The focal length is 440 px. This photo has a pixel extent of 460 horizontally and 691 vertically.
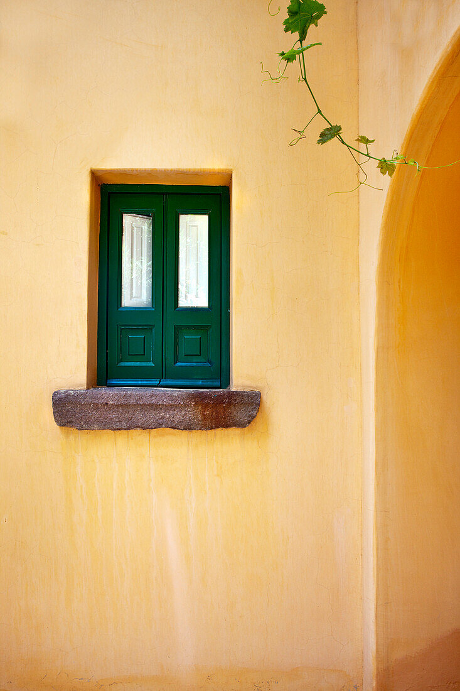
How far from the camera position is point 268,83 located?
2115 millimetres

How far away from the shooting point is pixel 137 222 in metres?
2.30

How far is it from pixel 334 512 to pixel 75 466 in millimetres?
1229

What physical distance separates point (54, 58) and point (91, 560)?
2355 millimetres

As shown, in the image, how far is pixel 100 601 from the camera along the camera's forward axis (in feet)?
6.70

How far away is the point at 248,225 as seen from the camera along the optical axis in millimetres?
2111

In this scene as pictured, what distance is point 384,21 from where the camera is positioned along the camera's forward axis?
183cm

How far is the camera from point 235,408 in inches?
79.8

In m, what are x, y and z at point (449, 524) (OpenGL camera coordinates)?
(0.97, -0.79, -1.97)

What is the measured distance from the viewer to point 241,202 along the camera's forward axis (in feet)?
6.93

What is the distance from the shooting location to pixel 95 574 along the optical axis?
205 cm

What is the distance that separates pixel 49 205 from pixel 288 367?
137 cm

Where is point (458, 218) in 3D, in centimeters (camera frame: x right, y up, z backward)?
(102, 57, -200)

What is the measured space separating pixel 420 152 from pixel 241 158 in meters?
0.80

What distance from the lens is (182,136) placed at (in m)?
2.11

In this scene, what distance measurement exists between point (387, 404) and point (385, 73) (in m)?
1.39

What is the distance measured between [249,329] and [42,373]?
992 millimetres

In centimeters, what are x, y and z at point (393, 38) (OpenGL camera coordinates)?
(64, 121, -175)
